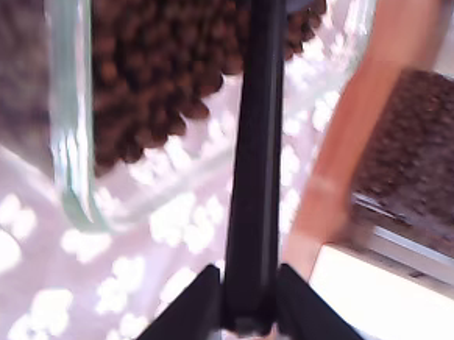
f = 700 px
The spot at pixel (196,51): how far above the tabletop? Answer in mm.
39
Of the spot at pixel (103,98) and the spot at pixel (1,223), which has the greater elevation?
spot at pixel (103,98)
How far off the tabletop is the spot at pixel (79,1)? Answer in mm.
62
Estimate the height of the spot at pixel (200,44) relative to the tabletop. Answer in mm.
38
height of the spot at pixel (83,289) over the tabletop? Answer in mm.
0
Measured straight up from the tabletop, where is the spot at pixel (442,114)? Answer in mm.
47
